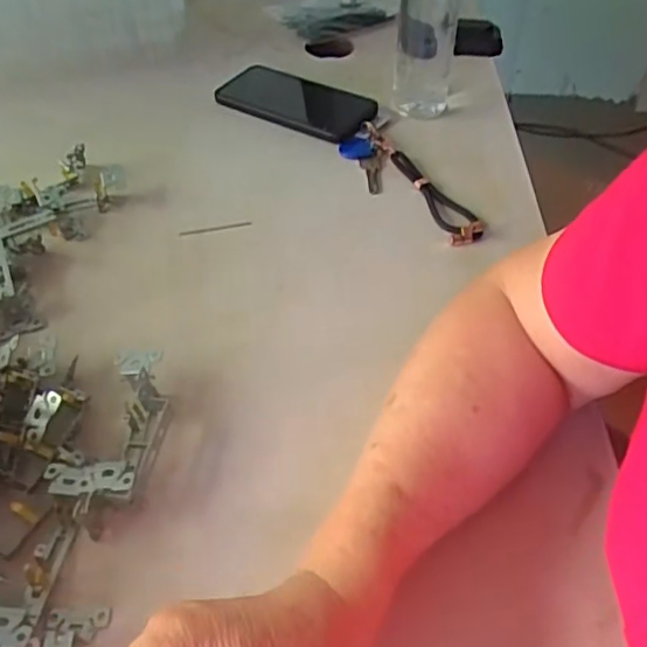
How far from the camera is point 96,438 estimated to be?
44.0cm

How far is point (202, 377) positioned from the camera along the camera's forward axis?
1.526 ft

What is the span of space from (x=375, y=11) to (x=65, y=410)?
68.8 cm

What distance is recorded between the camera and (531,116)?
2239mm

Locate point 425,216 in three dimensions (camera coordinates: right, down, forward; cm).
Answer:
(9.0, -9.4, 58.5)

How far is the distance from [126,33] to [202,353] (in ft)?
1.468

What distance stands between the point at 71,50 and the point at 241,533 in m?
0.586

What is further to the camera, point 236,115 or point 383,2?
point 383,2

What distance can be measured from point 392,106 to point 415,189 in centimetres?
15.1

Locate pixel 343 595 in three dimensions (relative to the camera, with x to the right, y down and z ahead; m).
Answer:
(0.009, 0.122, 0.298)

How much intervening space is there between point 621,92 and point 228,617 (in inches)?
97.36

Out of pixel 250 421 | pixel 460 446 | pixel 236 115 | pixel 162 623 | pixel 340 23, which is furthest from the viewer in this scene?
pixel 340 23

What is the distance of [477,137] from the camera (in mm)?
687

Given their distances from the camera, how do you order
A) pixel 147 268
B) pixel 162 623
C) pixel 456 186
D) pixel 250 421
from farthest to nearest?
pixel 456 186
pixel 147 268
pixel 250 421
pixel 162 623

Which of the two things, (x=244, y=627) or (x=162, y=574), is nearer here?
(x=244, y=627)

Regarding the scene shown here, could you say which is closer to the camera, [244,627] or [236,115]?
[244,627]

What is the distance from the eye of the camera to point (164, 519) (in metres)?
0.393

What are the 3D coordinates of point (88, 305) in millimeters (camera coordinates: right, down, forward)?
(-180, -14, 507)

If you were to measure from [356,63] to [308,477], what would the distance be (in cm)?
58.3

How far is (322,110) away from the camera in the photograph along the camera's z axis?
72.5cm

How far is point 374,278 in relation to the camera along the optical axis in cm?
53.9

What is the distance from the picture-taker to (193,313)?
1.666ft

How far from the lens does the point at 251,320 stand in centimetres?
49.9
